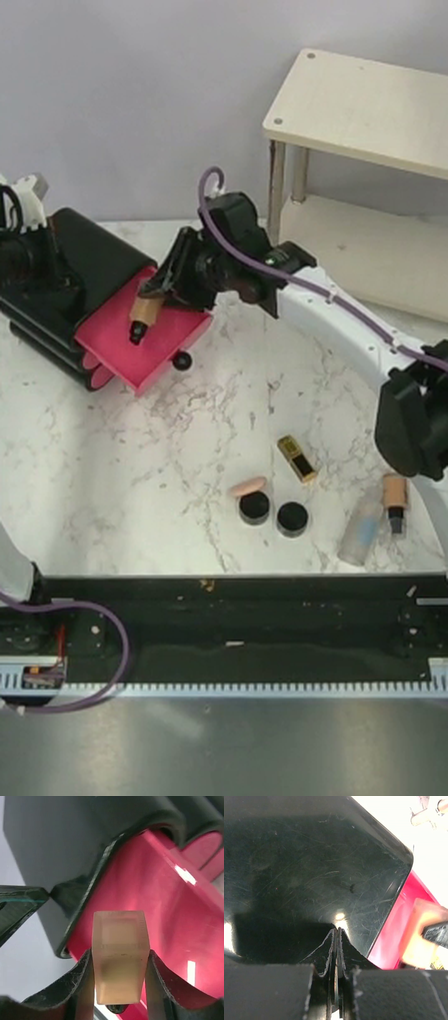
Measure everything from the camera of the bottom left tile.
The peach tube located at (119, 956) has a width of 3.0 centimeters.
